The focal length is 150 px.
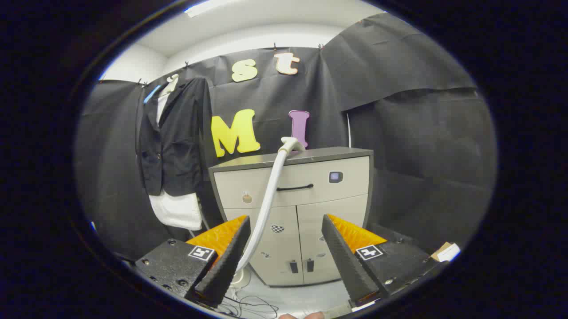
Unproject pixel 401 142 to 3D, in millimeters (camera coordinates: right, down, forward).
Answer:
(550, -127, 538)

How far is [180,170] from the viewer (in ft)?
1.443

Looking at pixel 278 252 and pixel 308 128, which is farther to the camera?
pixel 308 128

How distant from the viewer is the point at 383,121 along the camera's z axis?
608mm

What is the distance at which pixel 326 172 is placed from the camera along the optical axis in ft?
1.355

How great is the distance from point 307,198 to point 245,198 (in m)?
0.190

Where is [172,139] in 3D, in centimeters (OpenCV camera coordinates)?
(-45.7, -11.9, 43.8)

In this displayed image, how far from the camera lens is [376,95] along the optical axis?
1.860 feet

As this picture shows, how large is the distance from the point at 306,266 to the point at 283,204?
1.257ft

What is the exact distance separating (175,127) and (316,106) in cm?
88.1

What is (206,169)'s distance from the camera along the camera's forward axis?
0.490 metres

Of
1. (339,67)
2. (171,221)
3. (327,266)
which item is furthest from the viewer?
(339,67)

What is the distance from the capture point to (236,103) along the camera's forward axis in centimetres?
82.3

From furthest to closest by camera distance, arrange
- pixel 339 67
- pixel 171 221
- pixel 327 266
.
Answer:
pixel 339 67 > pixel 327 266 > pixel 171 221

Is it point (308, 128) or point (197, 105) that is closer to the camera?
point (197, 105)

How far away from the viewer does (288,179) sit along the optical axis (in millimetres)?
414

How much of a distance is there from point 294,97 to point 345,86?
1.166 feet

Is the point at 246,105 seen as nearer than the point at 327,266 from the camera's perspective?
No

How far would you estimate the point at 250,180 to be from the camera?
1.366 ft

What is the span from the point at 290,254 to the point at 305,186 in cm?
33.4

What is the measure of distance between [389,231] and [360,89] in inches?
39.27

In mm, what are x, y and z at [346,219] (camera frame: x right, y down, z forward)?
(203, 215, 438)

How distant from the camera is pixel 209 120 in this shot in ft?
1.678
